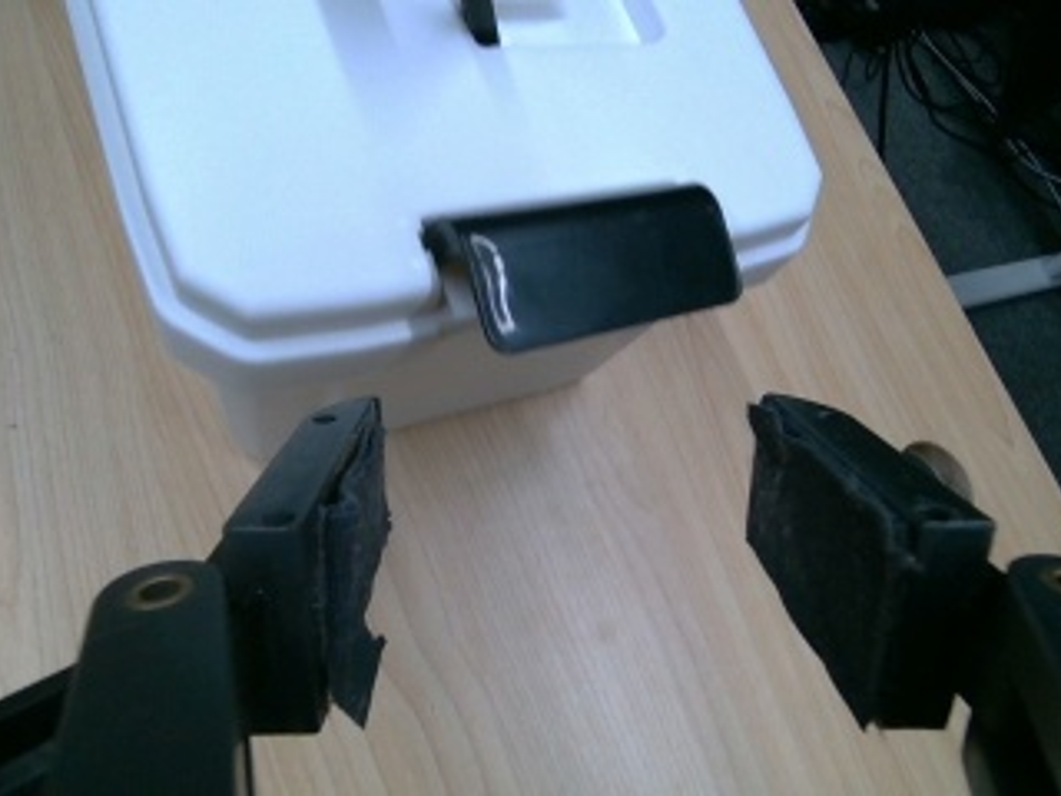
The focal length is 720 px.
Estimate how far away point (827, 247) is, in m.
0.399
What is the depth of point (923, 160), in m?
1.452
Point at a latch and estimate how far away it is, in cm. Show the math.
Pixel: (585, 263)
Endpoints: (572, 202), (592, 337)
Apparent size = √((592 − 572)² + (337 − 202)²) = 136 px
True size ≈ 3.1 cm
Depth = focal length × true size / apparent size = 720 × 3.1 / 136 = 16.4 cm
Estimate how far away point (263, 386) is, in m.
0.167
